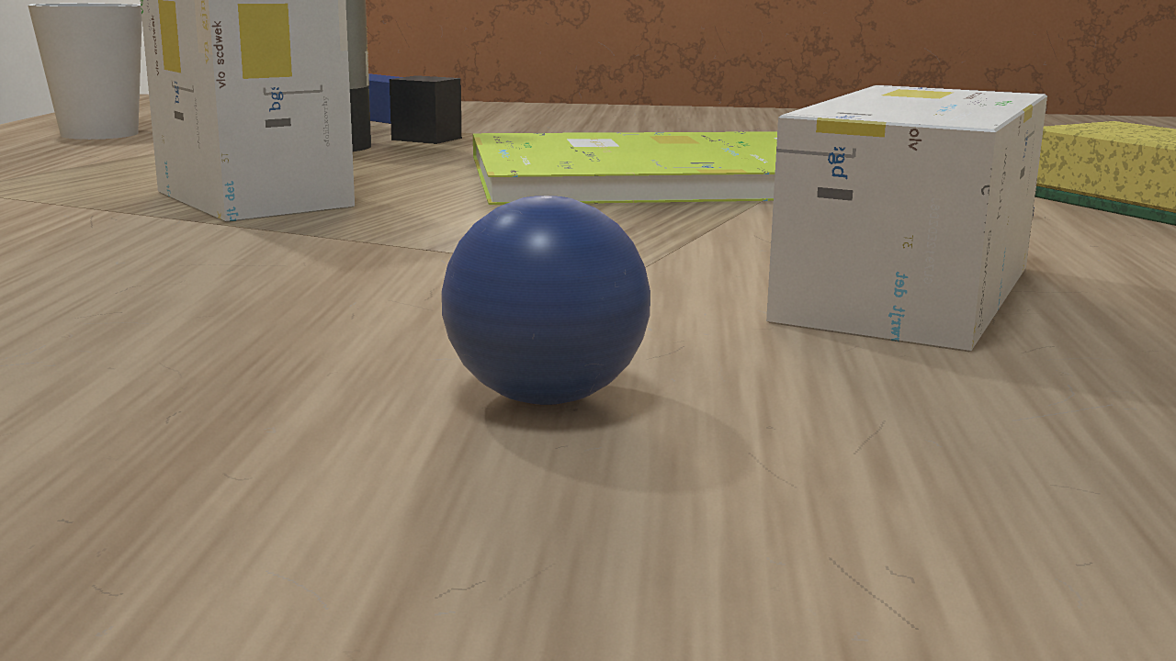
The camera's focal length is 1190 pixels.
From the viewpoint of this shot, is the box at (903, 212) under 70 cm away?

yes

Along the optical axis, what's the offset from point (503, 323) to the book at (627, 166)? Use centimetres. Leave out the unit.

33.3

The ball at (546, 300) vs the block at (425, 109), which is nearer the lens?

ball

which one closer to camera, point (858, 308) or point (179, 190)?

point (858, 308)

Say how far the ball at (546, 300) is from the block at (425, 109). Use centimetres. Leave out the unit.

53.8

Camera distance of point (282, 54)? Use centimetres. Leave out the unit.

55.1

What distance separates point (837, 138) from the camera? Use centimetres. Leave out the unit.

38.0

